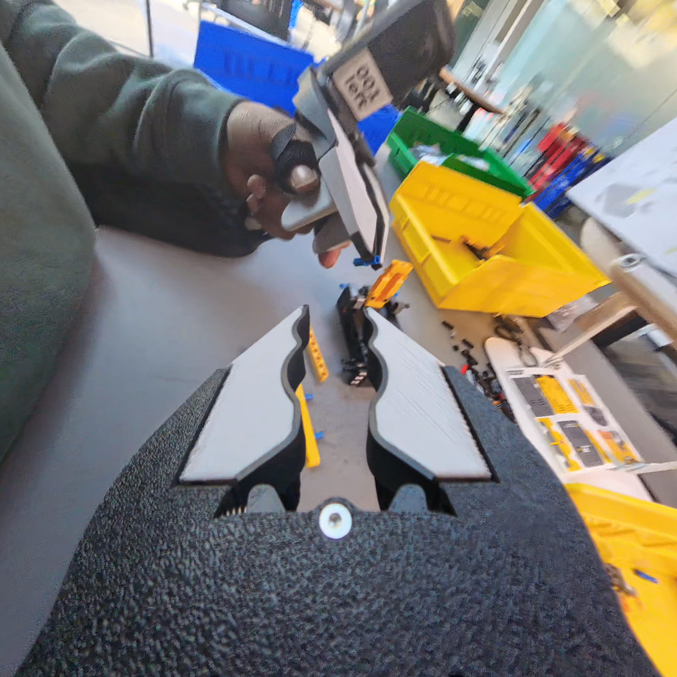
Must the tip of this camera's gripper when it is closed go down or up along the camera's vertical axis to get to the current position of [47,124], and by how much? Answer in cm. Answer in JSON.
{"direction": "up", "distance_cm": 15.7}

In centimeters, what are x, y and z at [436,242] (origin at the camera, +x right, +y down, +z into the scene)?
(17.8, -17.6, 51.7)

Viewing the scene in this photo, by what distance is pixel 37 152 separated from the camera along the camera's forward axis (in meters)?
0.171

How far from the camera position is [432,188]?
17.94 inches

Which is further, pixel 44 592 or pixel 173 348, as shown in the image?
pixel 173 348

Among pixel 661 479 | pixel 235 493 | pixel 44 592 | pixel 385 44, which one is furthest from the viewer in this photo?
pixel 661 479

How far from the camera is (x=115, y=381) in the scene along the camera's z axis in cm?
18.8

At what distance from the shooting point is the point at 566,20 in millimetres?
3929

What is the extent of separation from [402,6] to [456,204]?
359mm

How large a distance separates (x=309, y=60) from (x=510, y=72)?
6.256 m

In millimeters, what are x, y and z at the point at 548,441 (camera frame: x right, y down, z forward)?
(232, 113, 314)

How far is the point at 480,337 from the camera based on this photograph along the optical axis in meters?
0.397

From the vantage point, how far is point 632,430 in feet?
1.362

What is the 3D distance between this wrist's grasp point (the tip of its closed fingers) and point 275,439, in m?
0.092

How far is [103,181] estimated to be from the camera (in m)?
0.259

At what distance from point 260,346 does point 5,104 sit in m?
0.204

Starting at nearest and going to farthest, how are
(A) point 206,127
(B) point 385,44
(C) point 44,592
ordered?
(C) point 44,592 → (B) point 385,44 → (A) point 206,127

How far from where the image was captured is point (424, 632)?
4.0 centimetres

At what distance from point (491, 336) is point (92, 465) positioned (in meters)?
0.442

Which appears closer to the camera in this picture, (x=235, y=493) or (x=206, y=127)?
(x=235, y=493)

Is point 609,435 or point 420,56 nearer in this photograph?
point 420,56

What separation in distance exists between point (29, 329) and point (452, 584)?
0.218 meters

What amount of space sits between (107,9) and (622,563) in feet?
13.363

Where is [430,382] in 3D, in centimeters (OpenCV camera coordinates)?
(2.9, 1.4, 8.9)

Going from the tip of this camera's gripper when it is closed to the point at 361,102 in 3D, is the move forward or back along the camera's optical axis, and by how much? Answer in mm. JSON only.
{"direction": "forward", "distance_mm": 70}

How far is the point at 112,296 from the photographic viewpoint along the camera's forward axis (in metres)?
0.221

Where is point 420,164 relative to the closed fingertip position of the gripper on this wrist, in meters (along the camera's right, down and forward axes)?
(0.122, -0.242, 0.267)
